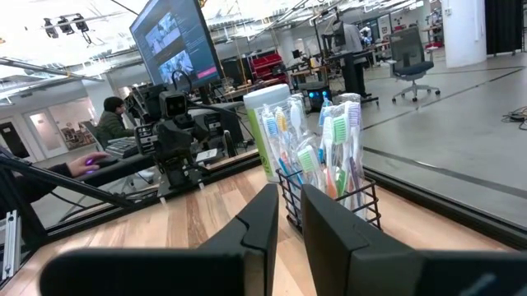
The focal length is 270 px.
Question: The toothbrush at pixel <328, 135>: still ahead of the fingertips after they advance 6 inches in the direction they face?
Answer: yes

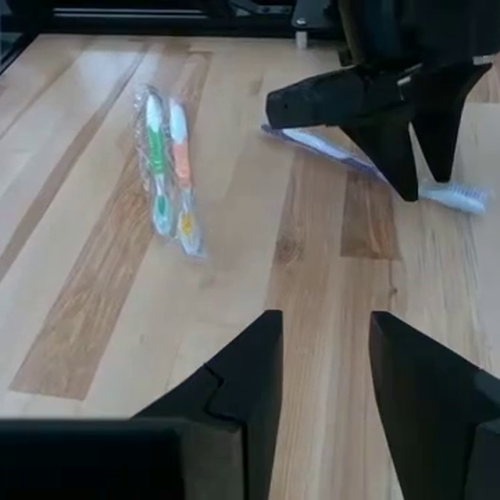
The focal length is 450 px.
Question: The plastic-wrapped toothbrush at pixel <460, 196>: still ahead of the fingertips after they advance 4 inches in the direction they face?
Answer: yes

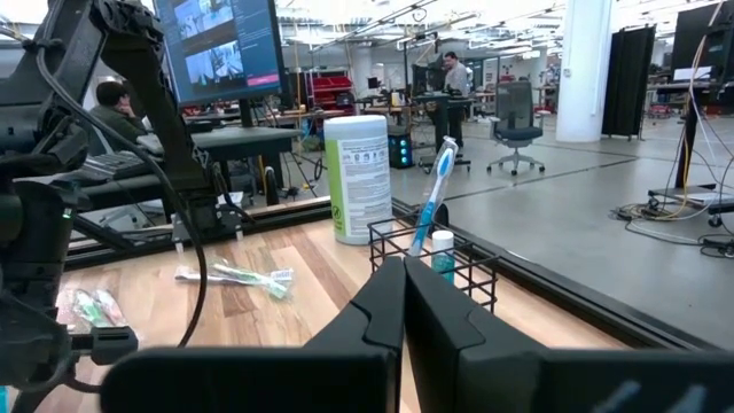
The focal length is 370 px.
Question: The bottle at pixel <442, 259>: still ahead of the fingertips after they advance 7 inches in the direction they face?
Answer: yes

